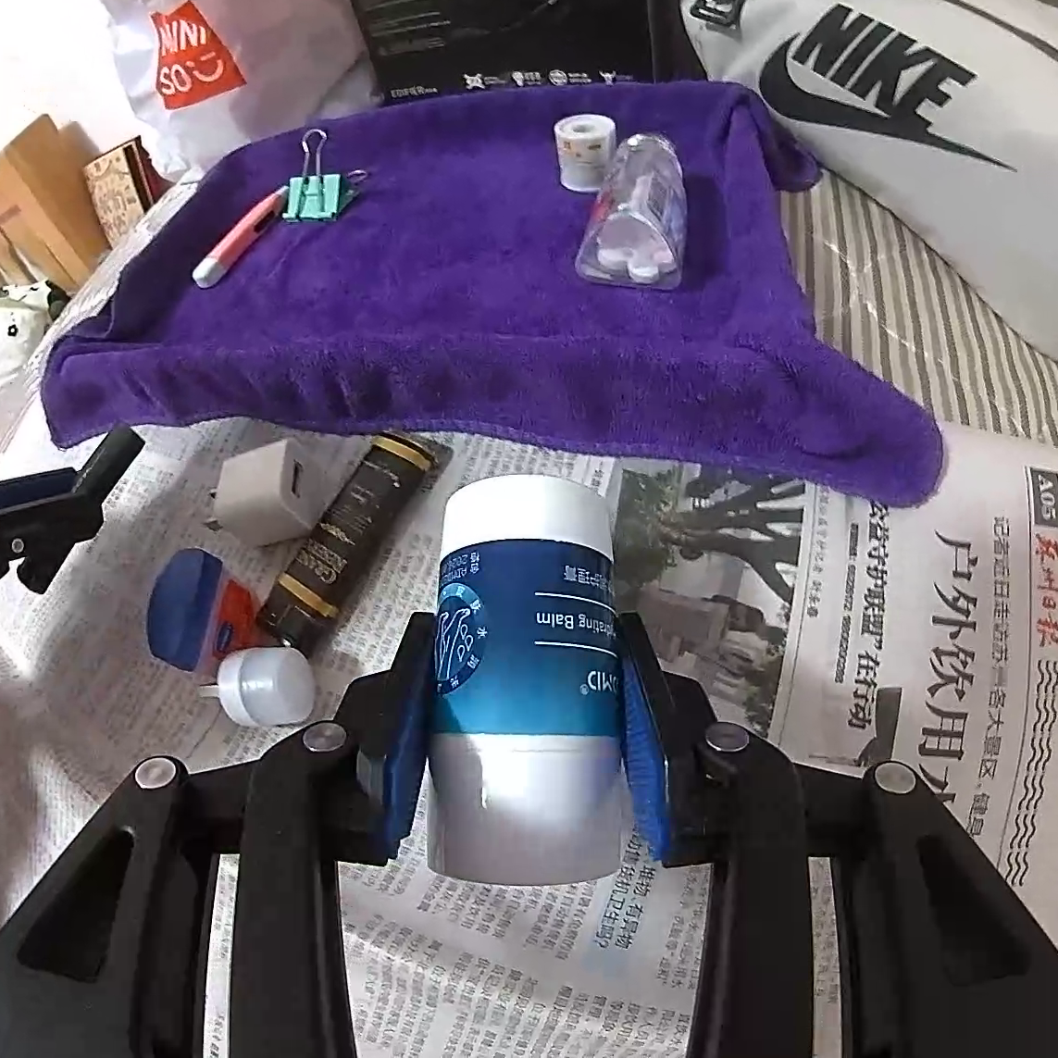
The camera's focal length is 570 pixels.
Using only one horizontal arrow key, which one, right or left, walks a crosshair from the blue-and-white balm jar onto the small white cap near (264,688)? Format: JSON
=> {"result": "left"}
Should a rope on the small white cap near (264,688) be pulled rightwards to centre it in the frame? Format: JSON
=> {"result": "yes"}
